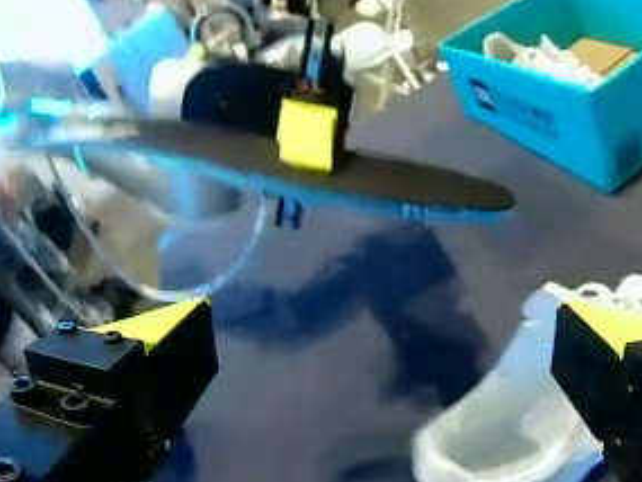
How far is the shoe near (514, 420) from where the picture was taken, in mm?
~312 millimeters.

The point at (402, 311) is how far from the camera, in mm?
~531 millimeters.

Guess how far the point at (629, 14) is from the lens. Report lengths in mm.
~575 millimeters.

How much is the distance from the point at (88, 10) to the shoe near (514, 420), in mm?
~1956 millimeters.

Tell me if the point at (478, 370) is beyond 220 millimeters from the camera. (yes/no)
Yes.

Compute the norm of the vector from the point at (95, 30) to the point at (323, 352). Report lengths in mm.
~1702 millimeters.

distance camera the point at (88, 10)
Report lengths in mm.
~1583 millimeters.

